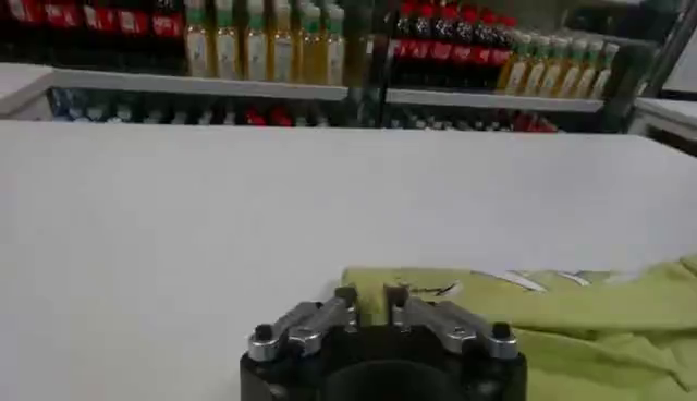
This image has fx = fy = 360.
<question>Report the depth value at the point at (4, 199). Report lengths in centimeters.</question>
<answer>I'd estimate 32.1 cm.</answer>
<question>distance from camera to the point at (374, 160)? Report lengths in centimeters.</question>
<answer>Roughly 49.5 cm from the viewpoint.</answer>
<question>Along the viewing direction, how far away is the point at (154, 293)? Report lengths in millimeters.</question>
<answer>255 mm from the camera.</answer>
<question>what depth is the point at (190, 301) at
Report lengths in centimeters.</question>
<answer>Looks like 25.4 cm.</answer>
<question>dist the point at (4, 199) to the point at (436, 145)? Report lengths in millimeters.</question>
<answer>About 522 mm.</answer>
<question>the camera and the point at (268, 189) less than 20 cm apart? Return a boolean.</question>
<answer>false</answer>
